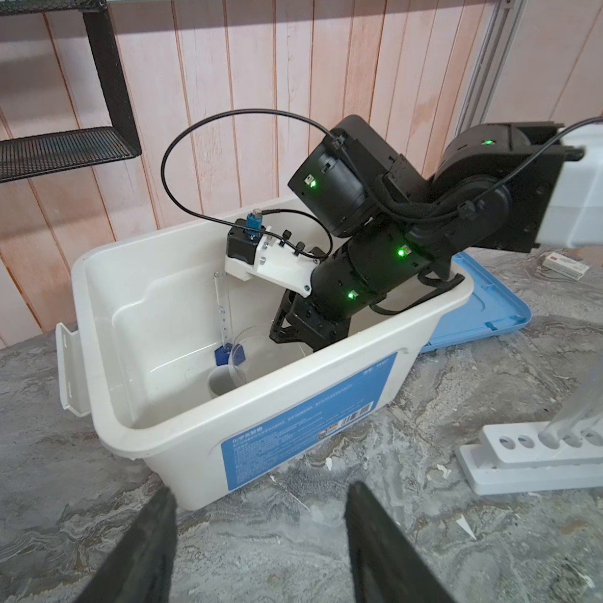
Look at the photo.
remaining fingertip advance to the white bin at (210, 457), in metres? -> 0.129 metres more.
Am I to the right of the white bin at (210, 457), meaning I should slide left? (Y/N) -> Y.
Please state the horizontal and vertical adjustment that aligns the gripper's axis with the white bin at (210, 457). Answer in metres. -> Move the gripper 0.036 metres to the left and 0.131 metres down.
